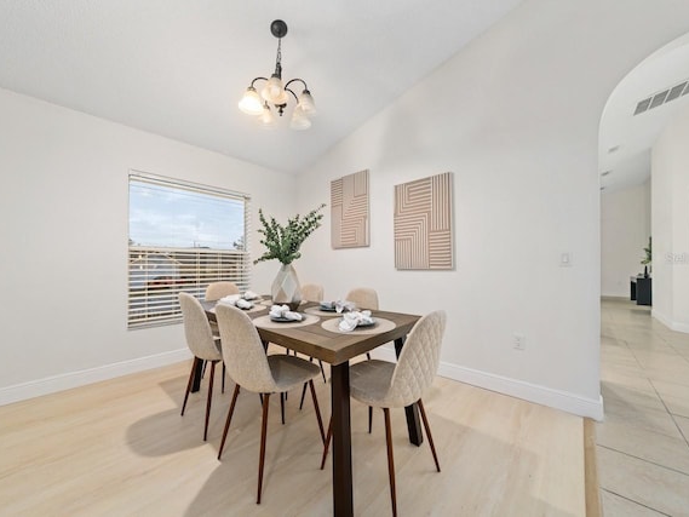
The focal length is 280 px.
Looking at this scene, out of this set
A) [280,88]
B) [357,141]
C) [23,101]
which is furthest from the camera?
[357,141]

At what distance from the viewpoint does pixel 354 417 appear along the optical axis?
6.59 ft

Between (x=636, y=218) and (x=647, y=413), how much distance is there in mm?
8119

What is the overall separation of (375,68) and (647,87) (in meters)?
3.14

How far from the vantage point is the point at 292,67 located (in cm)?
244

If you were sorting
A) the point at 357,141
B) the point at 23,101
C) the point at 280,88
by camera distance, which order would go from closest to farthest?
the point at 280,88 < the point at 23,101 < the point at 357,141

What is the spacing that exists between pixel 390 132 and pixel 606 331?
434 centimetres

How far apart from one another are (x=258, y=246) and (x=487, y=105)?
9.70 ft

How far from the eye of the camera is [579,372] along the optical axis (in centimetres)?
206

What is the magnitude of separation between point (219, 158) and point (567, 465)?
4018 mm

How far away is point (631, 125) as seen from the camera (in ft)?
14.0

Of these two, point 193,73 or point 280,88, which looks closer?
point 280,88

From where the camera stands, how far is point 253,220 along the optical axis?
12.3ft

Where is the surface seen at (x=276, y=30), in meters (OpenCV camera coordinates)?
(-0.50, -1.67, 2.05)

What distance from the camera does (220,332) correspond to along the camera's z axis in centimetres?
143

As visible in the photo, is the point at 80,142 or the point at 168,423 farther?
the point at 80,142

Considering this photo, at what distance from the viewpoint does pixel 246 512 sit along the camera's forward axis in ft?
4.01

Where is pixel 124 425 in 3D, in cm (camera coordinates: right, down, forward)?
(-149, 113, 186)

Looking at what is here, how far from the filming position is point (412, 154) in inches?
116

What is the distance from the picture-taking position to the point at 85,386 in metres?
2.38

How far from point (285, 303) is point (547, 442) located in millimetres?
1883

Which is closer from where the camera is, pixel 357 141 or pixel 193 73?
pixel 193 73

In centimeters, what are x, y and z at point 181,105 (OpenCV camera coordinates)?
(-154, -143, 259)
